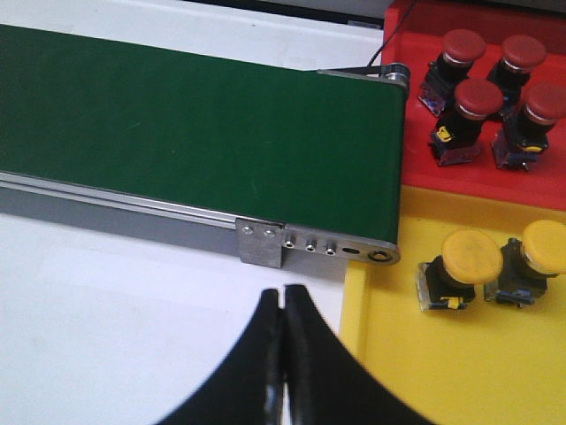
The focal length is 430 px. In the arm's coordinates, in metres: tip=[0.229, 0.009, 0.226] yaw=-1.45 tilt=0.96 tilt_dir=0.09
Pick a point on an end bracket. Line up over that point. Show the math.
End bracket: pixel (266, 243)
Spot straight below the gripper: below the image
Error right in the image ~ -0.009 m
Error up in the image ~ 0.115 m
Image right, in the arm's axes = (cos(yaw), sin(yaw)) = (cos(-1.45), sin(-1.45)) = (0.121, -0.993)
Image up, in the arm's axes = (-sin(yaw), cos(yaw)) = (0.993, 0.121)
Move = error right * image right + error up * image up = -0.009 * (0.121, -0.993) + 0.115 * (0.993, 0.121) = (0.113, 0.023) m
Target = tip + move = (0.229, 0.009) + (0.113, 0.023) = (0.342, 0.032) m
Distance to move = sqrt(0.113**2 + 0.023**2) = 0.115 m
Lined up before the move (within 0.02 m)? 0.115 >= 0.02, so no
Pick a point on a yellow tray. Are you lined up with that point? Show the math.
Yellow tray: pixel (424, 373)
Spot straight below the gripper: below the image
Error right in the image ~ 0.103 m
Error up in the image ~ 0.036 m
Image right, in the arm's axes = (cos(yaw), sin(yaw)) = (cos(-1.45), sin(-1.45)) = (0.121, -0.993)
Image up, in the arm's axes = (-sin(yaw), cos(yaw)) = (0.993, 0.121)
Move = error right * image right + error up * image up = 0.103 * (0.121, -0.993) + 0.036 * (0.993, 0.121) = (0.048, -0.098) m
Target = tip + move = (0.229, 0.009) + (0.048, -0.098) = (0.277, -0.089) m
Distance to move = sqrt(0.048**2 + (-0.098)**2) = 0.109 m
Lined up (within 0.02 m)? 0.109 >= 0.02, so no
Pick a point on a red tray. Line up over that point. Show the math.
Red tray: pixel (478, 181)
Spot straight below the gripper: below the image
Error right in the image ~ 0.181 m
Error up in the image ~ 0.200 m
Image right, in the arm's axes = (cos(yaw), sin(yaw)) = (cos(-1.45), sin(-1.45)) = (0.121, -0.993)
Image up, in the arm's axes = (-sin(yaw), cos(yaw)) = (0.993, 0.121)
Move = error right * image right + error up * image up = 0.181 * (0.121, -0.993) + 0.200 * (0.993, 0.121) = (0.221, -0.156) m
Target = tip + move = (0.229, 0.009) + (0.221, -0.156) = (0.450, -0.147) m
Distance to move = sqrt(0.221**2 + (-0.156)**2) = 0.271 m
Lined up before the move (within 0.02 m)? 0.271 >= 0.02, so no
